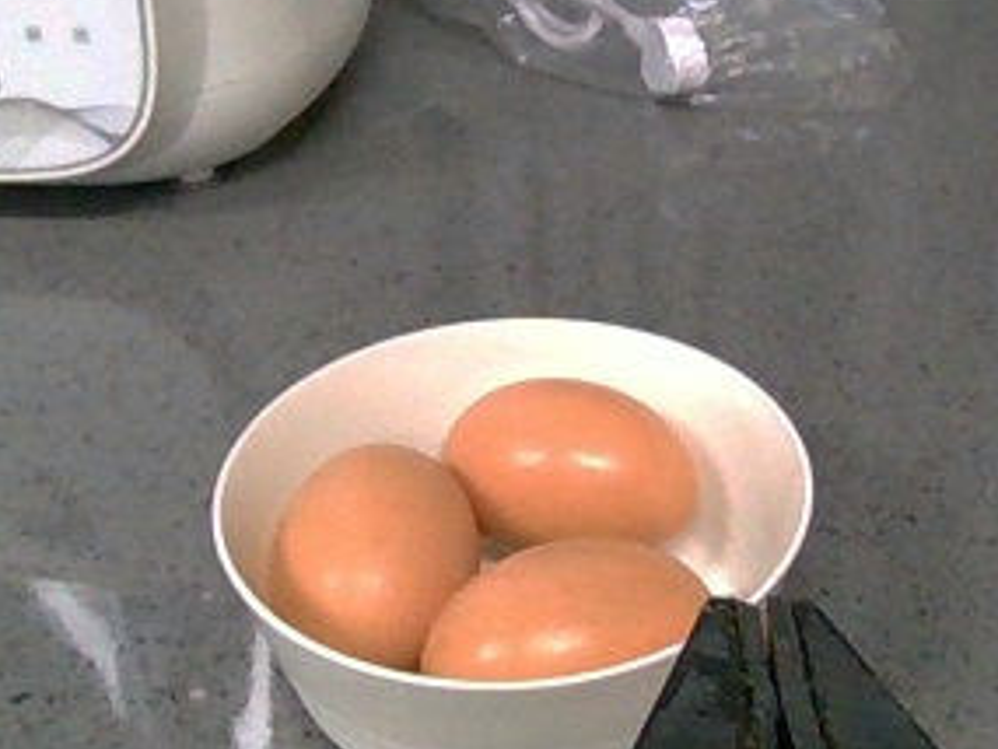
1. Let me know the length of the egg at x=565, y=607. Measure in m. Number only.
0.051
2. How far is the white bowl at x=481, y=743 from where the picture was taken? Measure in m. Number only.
0.245
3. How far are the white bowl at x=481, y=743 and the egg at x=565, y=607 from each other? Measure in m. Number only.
0.028
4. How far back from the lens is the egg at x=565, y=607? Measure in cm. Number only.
25.5
